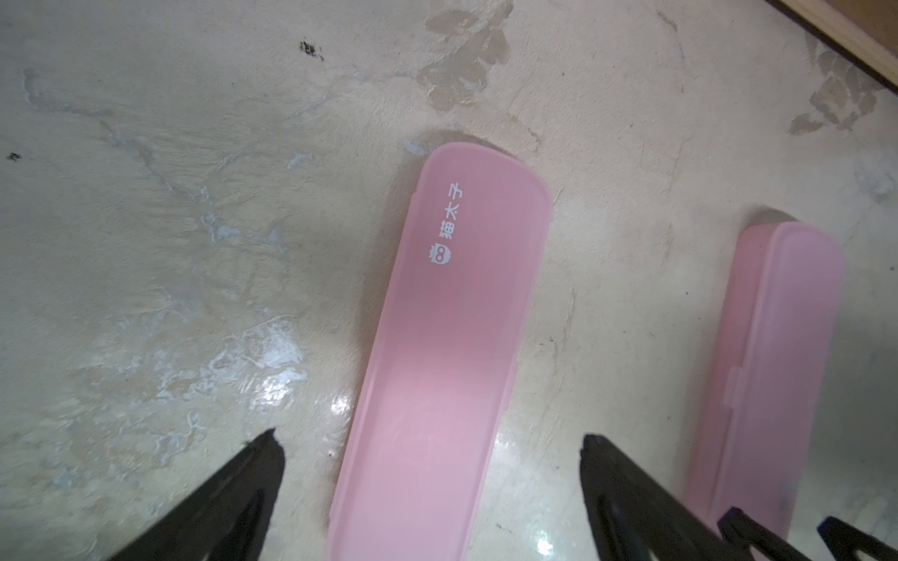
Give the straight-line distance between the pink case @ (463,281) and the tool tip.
~0.079 m

